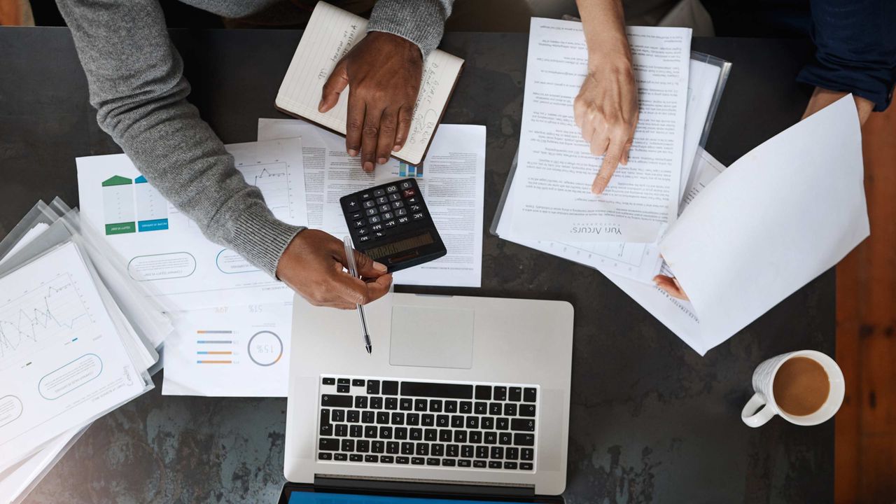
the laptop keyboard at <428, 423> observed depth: 0.83 m.
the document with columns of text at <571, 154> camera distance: 0.87 m.
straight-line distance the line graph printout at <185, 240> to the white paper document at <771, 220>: 0.72 m.
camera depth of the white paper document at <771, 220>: 0.79 m.
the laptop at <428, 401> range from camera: 0.84 m.
